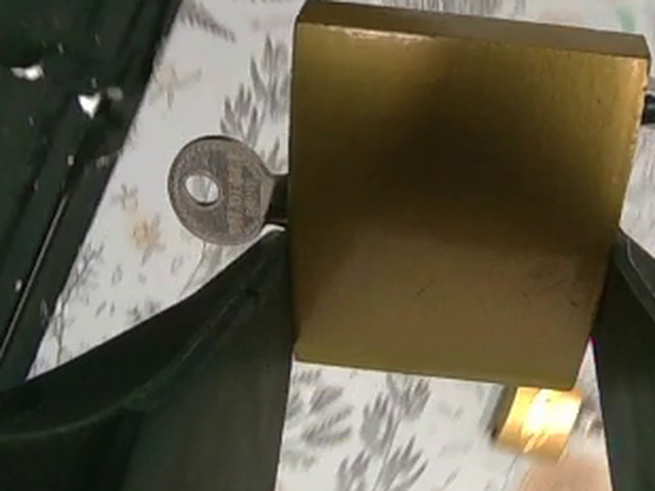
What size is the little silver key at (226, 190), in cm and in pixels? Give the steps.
Physical size ≈ 1.7 cm
Endpoints: (226, 138), (226, 244)
Size in the image = 244 − 138 = 106 px
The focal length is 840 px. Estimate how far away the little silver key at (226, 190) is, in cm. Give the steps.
Depth = focal length × physical size ÷ size in the image = 840 × 1.7 ÷ 106 = 13.5 cm
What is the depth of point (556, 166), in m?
0.124
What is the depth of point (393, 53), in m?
0.117
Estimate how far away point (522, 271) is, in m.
0.131
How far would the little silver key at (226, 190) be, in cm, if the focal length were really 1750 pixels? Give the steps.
Depth = focal length × physical size ÷ size in the image = 1750 × 1.7 ÷ 106 = 28.1 cm
